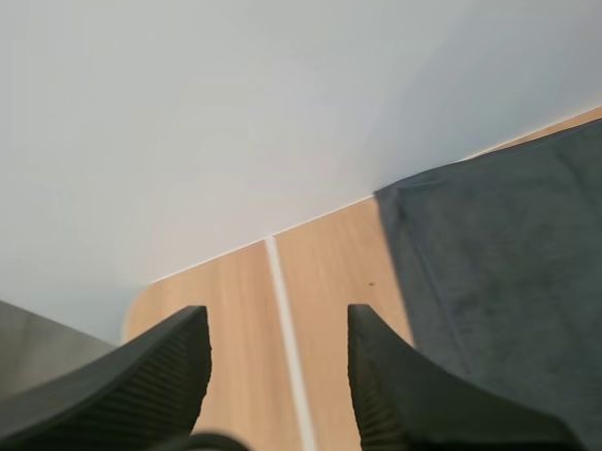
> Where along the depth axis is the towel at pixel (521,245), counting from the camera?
Depth: 405mm.
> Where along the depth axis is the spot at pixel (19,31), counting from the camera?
Depth: 287mm.
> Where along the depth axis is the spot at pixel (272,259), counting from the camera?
Depth: 494mm.
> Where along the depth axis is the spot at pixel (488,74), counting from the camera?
Depth: 405mm.
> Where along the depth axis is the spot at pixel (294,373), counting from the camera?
Depth: 406mm.
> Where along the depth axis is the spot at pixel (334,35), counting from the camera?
Depth: 337mm.
